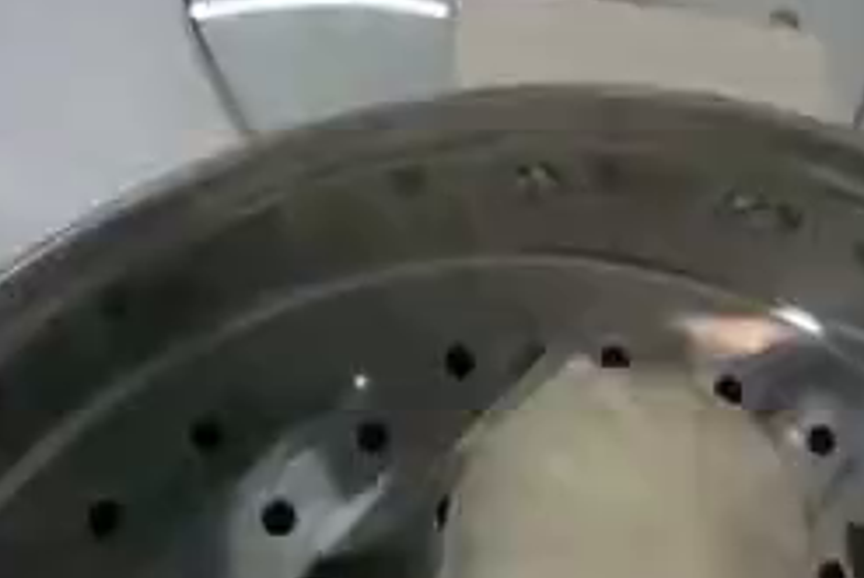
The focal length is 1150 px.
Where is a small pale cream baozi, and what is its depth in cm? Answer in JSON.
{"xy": [627, 520], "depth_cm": 19.8}
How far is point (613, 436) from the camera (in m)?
0.21
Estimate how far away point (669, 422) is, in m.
0.21
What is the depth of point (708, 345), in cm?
25.4
